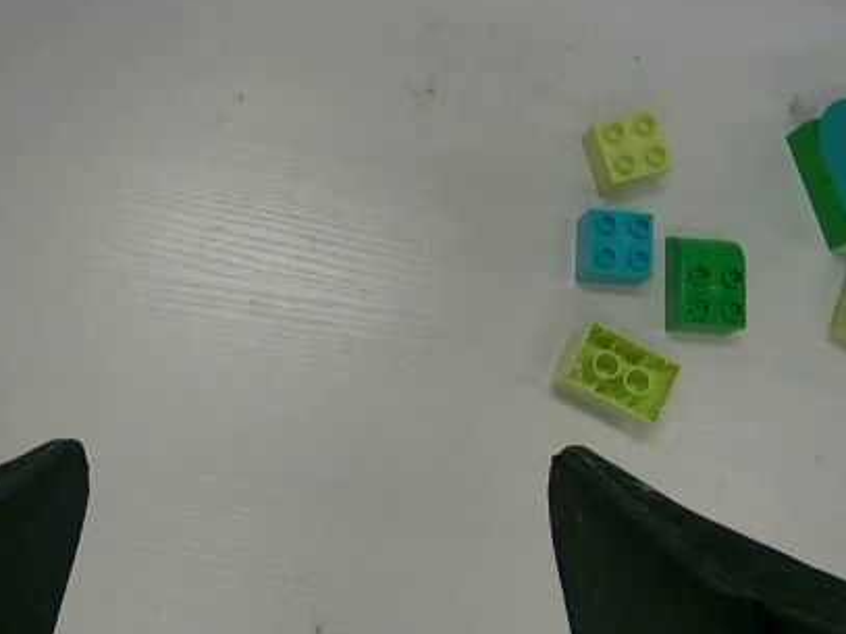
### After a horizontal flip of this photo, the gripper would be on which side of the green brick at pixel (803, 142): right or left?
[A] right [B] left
A

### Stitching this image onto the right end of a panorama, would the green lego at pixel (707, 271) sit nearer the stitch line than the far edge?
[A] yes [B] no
B

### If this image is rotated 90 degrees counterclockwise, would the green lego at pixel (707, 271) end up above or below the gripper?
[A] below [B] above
B

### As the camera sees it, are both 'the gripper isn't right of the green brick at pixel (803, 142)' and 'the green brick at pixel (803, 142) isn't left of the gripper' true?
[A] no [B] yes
B

